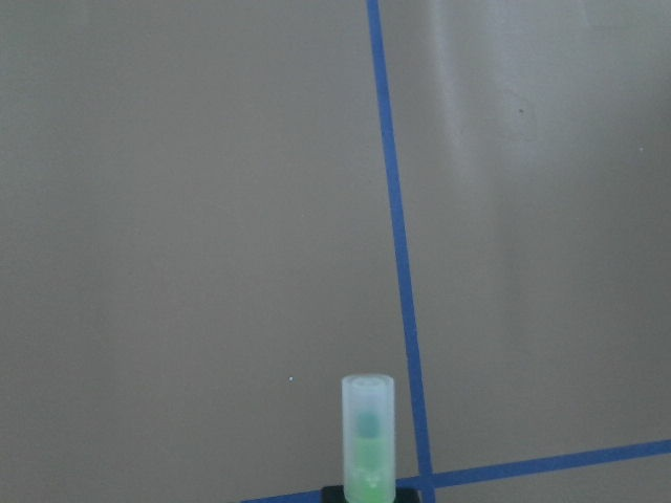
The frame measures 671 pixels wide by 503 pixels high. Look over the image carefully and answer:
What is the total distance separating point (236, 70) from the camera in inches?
15.35

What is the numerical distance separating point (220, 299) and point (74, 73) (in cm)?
20.7

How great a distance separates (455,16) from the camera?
426 mm

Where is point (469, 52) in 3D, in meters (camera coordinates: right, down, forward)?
(0.116, -0.174, 0.422)

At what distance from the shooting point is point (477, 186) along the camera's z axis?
40.0 cm

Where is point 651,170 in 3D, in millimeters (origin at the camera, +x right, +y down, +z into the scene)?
(277, -73, 425)

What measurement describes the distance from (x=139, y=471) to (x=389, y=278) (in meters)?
0.22

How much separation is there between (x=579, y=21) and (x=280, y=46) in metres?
0.28

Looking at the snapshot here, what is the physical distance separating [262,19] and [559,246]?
30.8 cm

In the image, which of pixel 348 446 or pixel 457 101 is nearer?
pixel 348 446

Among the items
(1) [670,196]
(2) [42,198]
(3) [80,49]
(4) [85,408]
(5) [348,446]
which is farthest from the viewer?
(1) [670,196]

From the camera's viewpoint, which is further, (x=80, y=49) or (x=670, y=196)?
(x=670, y=196)

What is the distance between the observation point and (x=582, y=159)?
0.42m

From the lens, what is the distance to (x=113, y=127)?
1.208ft

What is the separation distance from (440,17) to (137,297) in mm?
341

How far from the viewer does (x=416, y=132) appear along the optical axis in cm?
40.1

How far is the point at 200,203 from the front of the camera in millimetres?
366

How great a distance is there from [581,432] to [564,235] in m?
0.15

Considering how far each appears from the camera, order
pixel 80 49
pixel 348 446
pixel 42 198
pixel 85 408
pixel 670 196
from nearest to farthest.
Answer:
pixel 348 446 < pixel 85 408 < pixel 42 198 < pixel 80 49 < pixel 670 196

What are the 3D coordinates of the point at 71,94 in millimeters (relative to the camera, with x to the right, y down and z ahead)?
(-200, -121, 368)

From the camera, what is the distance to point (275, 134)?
0.38 m

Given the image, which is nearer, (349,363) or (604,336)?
(349,363)

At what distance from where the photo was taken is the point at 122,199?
0.36 metres
